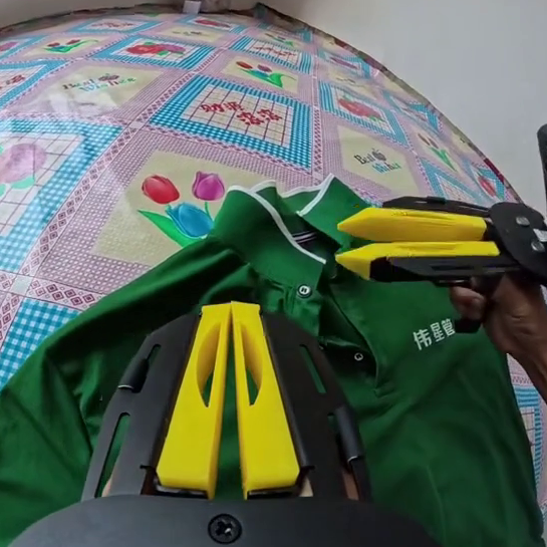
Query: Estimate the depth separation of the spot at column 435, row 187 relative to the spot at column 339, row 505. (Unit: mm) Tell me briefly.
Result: The gap is 494 millimetres.
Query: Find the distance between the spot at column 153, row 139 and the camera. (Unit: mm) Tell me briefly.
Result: It's about 317 millimetres away.
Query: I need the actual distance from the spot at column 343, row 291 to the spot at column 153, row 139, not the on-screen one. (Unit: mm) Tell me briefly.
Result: Just about 291 millimetres.
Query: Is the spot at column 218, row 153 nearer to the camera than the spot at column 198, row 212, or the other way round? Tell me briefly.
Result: The spot at column 198, row 212.
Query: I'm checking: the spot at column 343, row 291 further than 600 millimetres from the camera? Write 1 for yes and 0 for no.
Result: 0
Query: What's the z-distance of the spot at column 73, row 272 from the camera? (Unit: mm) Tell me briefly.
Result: 197 millimetres.
